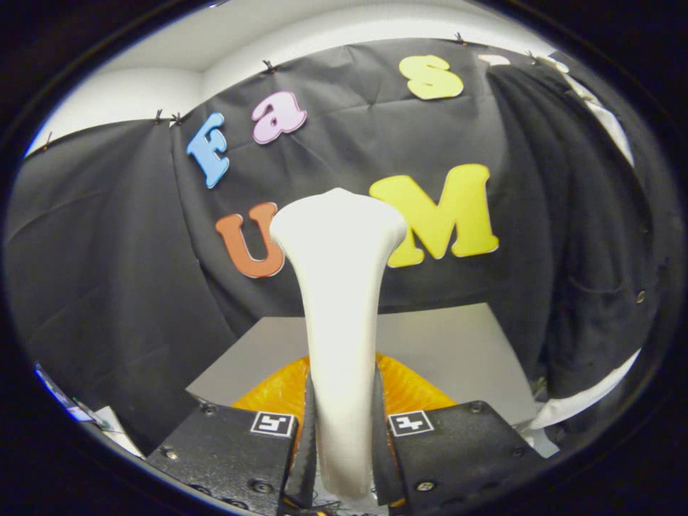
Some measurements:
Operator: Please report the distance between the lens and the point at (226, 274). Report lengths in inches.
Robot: 32 inches.
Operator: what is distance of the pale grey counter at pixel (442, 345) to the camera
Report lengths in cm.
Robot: Somewhere near 32 centimeters.
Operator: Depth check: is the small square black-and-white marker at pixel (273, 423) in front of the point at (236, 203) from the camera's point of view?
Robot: Yes
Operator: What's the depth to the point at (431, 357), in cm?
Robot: It's roughly 29 centimeters from the lens.
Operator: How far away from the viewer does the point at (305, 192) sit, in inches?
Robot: Estimated at 27 inches.
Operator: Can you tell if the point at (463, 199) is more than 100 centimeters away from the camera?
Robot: No
